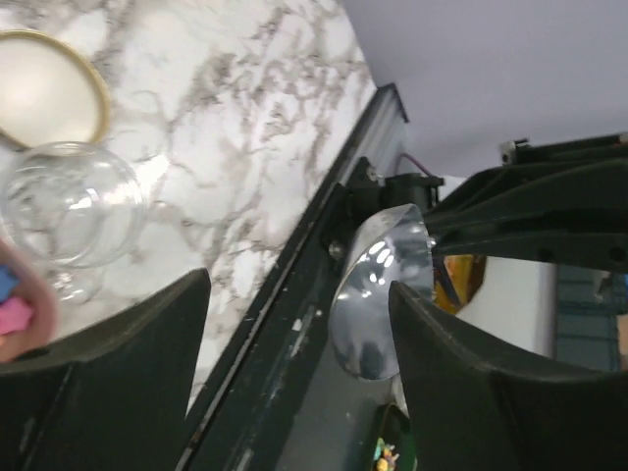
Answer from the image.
In the real scene, the point at (x=517, y=31) and the point at (x=109, y=336) are separated by 29.1 inches, point to point.
In the real scene, the point at (x=36, y=193) and the point at (x=26, y=434) are separated by 11.0 inches, point to point.
In the real scene, the point at (x=228, y=447) and the point at (x=461, y=164) are separated by 28.5 inches, point to point.
When the point at (x=109, y=336) and the point at (x=26, y=434) are compared by camera distance, the farther is the point at (x=109, y=336).
The distance from the camera to the point at (x=36, y=193) is 10.8 inches.
The depth of the point at (x=461, y=164) exceeds that of the point at (x=293, y=45) by 13.1 inches.
Relative to the camera, the point at (x=517, y=31) sits at a depth of 24.2 inches.
